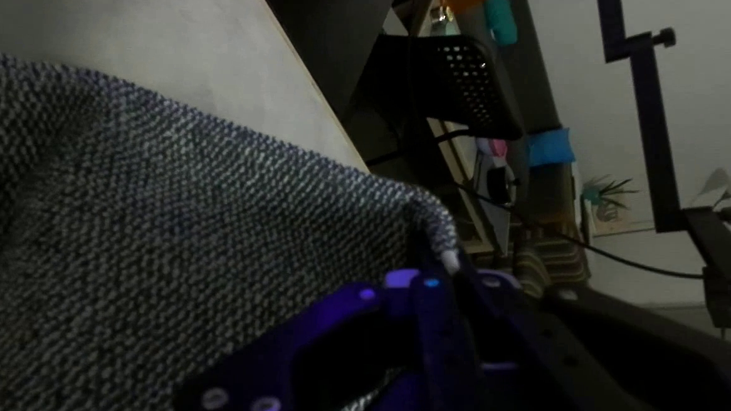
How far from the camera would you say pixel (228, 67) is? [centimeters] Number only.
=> 30.3
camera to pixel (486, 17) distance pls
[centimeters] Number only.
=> 221.8
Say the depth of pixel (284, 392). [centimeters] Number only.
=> 8.7
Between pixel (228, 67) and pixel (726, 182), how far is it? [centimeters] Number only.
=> 350.7
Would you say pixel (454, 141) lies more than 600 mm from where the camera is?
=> Yes
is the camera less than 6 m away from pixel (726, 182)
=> Yes
